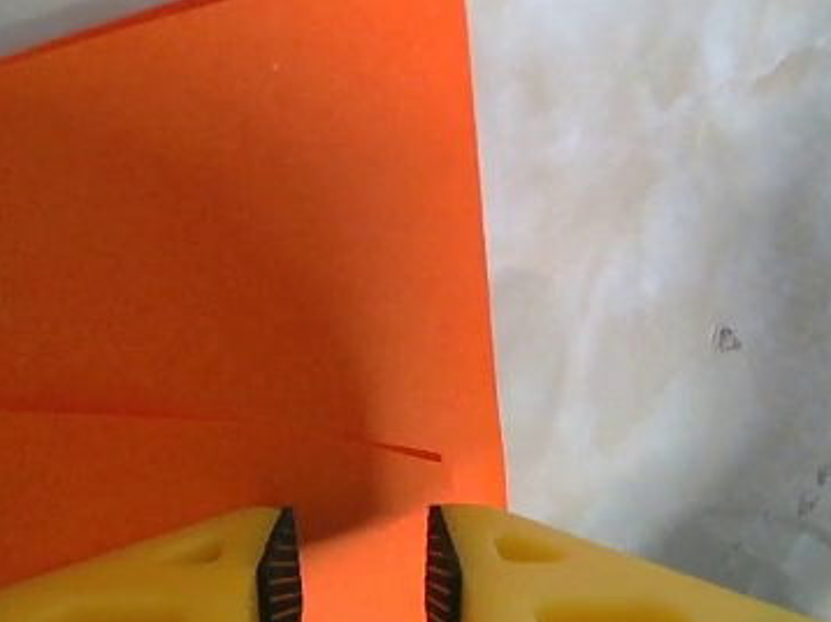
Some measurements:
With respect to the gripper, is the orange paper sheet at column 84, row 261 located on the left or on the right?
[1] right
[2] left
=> [2]
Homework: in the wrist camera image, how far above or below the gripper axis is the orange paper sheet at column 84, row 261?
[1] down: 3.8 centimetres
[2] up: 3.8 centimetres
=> [2]
